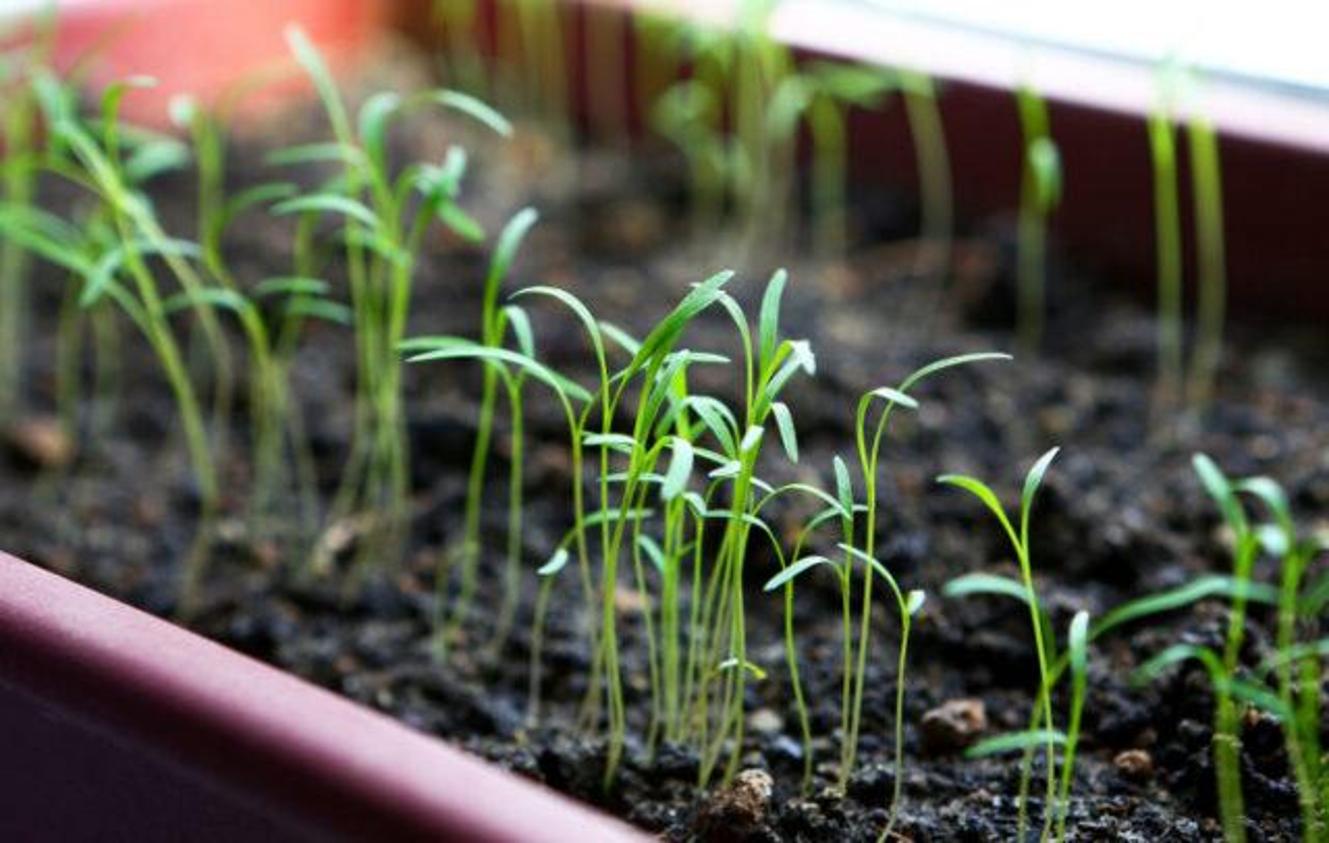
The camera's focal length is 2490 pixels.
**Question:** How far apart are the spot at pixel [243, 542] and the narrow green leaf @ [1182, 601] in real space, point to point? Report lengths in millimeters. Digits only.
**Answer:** 160

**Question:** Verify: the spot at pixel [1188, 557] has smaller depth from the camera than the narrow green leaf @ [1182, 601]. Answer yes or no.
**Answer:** no

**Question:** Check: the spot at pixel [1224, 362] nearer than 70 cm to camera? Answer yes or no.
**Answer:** yes

